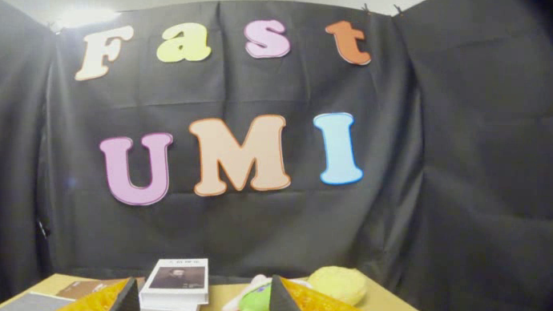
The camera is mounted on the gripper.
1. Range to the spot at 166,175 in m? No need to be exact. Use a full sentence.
The estimated depth of the spot at 166,175 from the camera is 0.94 m.
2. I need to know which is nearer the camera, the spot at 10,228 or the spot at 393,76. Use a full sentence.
Of the spot at 10,228 and the spot at 393,76, the camera is closer to the spot at 10,228.
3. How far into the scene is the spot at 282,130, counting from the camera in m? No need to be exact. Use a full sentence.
The spot at 282,130 has a depth from the camera of 1.03 m.
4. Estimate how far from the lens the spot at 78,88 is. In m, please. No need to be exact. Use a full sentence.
The spot at 78,88 lies at roughly 0.93 m from the camera.
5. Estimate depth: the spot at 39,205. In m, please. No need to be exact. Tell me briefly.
The spot at 39,205 is at a depth of 0.75 m.
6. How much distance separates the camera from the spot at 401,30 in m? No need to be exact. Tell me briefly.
The spot at 401,30 is at a depth of 1.19 m.
